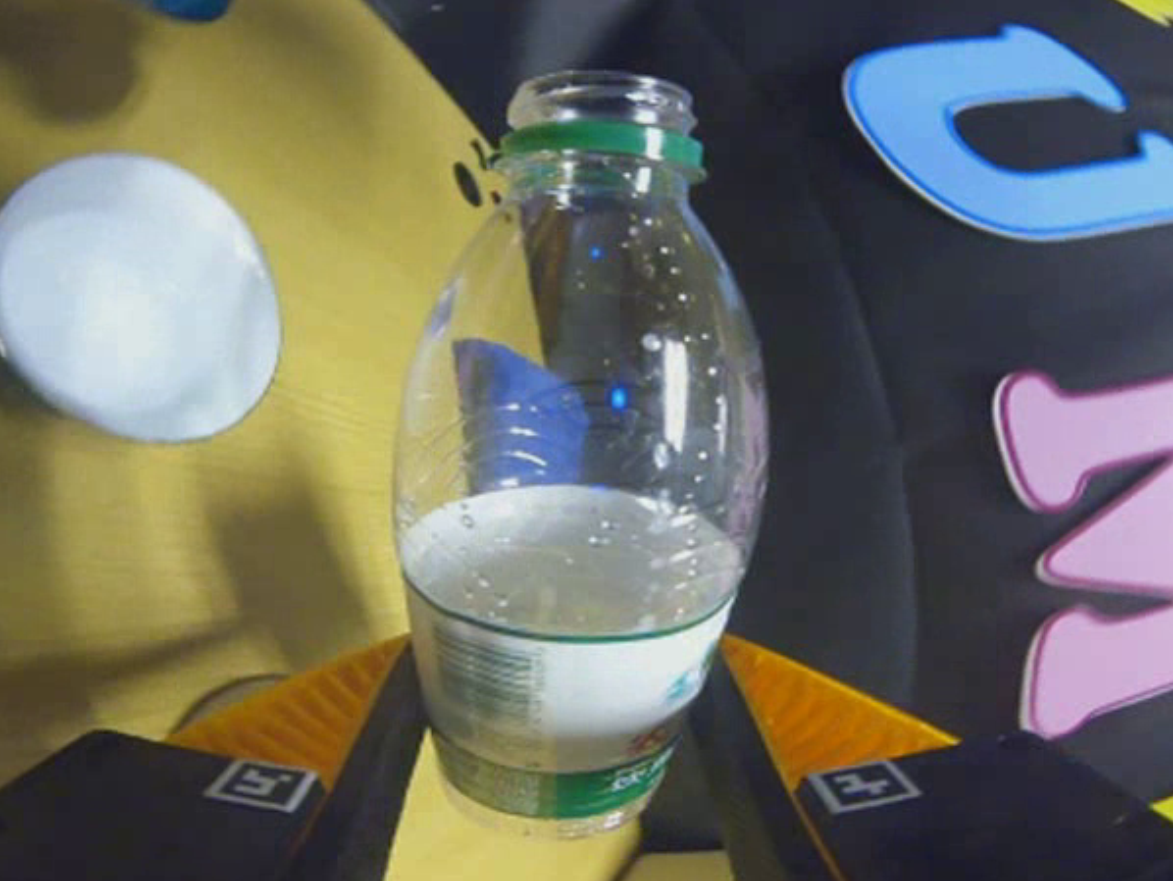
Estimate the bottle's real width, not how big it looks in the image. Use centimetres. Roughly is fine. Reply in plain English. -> It's about 6 centimeters across.
